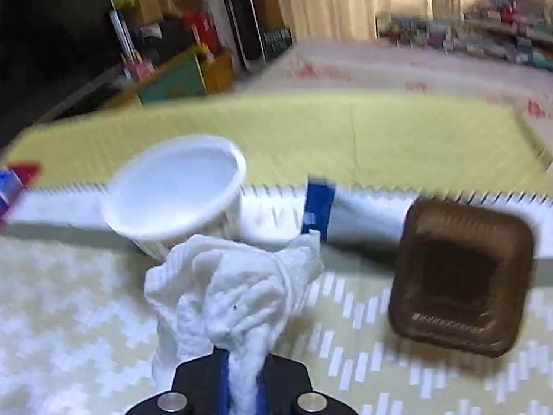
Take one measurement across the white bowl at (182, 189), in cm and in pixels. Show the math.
Physical size ≈ 8.9 cm
Opposite edges: (105, 221), (245, 172)
Size in the image = sqrt((245 - 105)^2 + (221 - 172)^2) = 148 px
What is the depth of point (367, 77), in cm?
160.4
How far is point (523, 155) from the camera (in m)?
0.221
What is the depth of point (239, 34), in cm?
214.5
